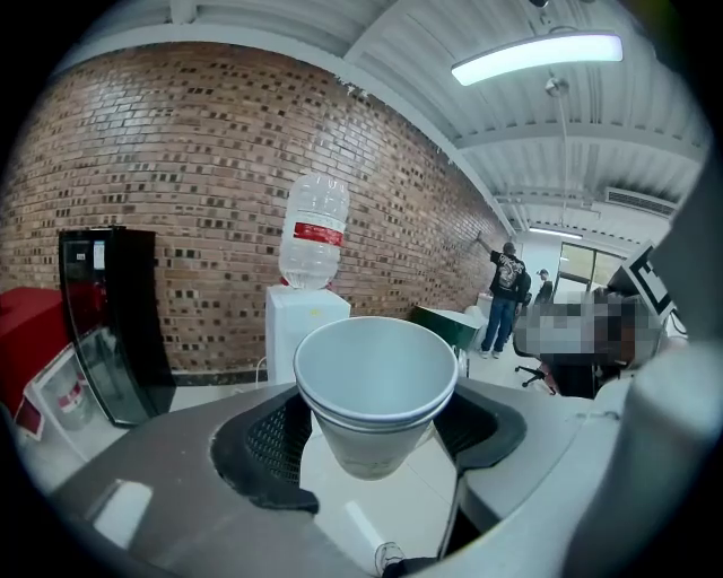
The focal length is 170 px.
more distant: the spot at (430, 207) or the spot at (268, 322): the spot at (430, 207)
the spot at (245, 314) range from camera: 94.8 centimeters
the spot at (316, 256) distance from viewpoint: 58.2 centimeters
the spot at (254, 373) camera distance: 103.3 centimeters
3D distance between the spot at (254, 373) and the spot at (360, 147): 182.2 centimeters
